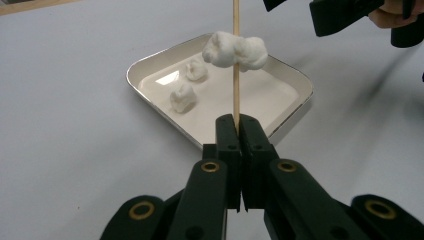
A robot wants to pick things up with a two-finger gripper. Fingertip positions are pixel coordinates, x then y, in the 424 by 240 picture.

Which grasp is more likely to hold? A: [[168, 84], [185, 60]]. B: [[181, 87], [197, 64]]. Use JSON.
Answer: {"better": "B", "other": "misses"}

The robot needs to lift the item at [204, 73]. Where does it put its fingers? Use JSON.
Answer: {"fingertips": [[178, 82], [214, 72]]}

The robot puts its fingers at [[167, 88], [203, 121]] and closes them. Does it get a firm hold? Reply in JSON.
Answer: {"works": true}

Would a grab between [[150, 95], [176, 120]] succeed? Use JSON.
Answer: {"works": false, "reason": "slips"}

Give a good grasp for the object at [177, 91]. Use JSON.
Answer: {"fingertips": [[168, 91], [199, 118]]}

